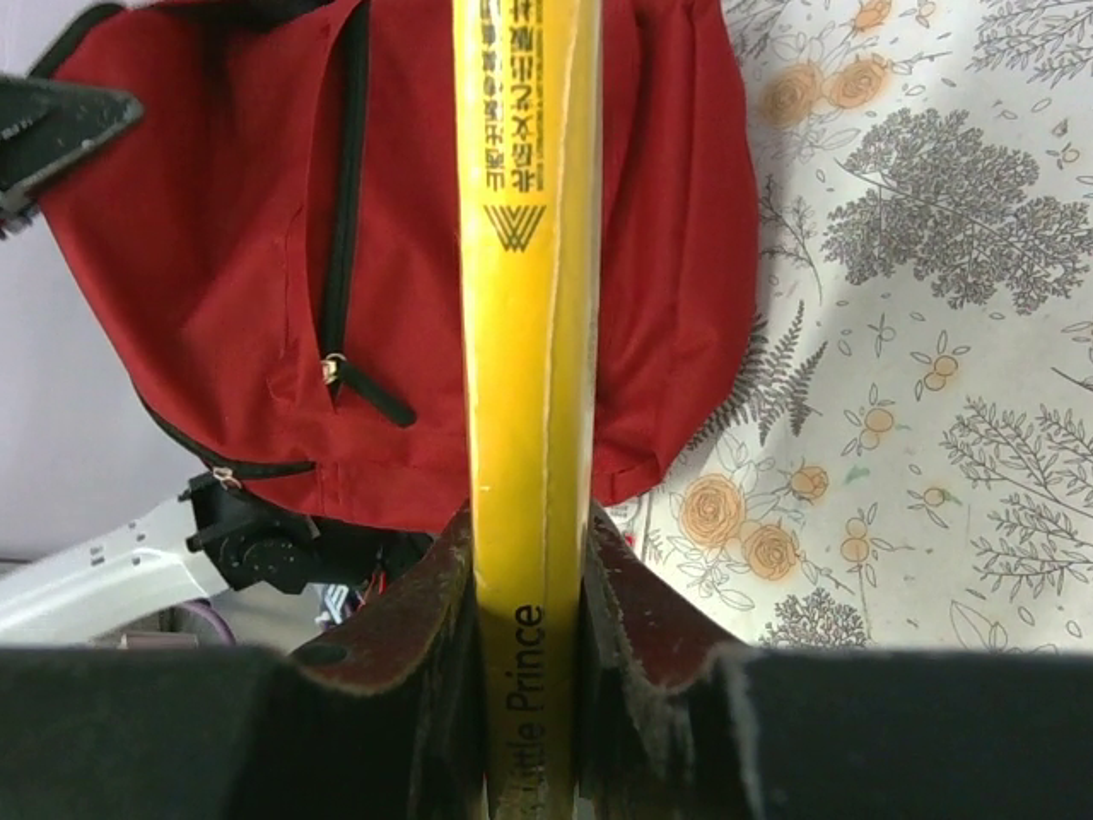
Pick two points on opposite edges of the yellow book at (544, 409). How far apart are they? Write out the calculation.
Real span ~ 1.4 cm
Opposite edges: (468, 409), (593, 409)
Span in pixels = 593 - 468 = 125 px
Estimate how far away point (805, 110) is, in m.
0.407
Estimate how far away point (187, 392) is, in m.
0.385
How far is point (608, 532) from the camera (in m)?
0.117
